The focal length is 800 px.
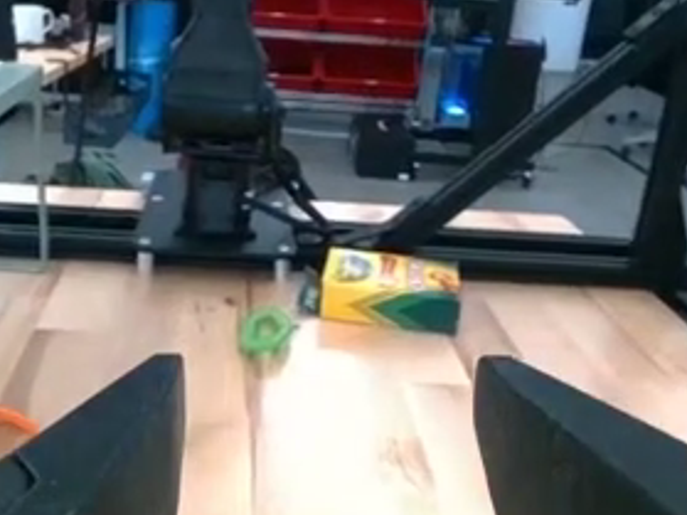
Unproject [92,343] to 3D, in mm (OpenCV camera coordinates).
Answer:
(-161, 55, 494)

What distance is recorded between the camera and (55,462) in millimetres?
72

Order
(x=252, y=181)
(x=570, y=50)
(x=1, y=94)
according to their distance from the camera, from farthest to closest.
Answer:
(x=570, y=50)
(x=252, y=181)
(x=1, y=94)

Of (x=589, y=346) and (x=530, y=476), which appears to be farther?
(x=589, y=346)

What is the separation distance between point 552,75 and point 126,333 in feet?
12.920

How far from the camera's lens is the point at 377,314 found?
0.562 m

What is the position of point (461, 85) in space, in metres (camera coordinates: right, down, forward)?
(0.539, -0.806, 3.802)

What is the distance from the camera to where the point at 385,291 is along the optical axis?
0.561 meters

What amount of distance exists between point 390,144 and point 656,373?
10.092ft

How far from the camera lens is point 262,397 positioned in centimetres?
45.9

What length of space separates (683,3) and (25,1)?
1868 millimetres

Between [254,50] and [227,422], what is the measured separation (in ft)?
0.925

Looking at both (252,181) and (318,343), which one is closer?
(318,343)

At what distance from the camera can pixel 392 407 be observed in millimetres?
465

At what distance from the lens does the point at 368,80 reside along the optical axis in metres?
3.868

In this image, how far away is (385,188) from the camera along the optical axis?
346.9 cm

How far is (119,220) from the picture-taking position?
0.650 metres

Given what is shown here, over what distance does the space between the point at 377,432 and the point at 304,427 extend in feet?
0.133

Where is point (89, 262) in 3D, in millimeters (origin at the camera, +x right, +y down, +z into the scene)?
(-200, 4, 609)

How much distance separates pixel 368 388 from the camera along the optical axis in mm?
483

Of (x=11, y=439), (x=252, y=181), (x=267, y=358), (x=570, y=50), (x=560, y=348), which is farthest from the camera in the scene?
(x=570, y=50)

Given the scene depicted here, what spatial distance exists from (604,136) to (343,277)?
405.6 centimetres
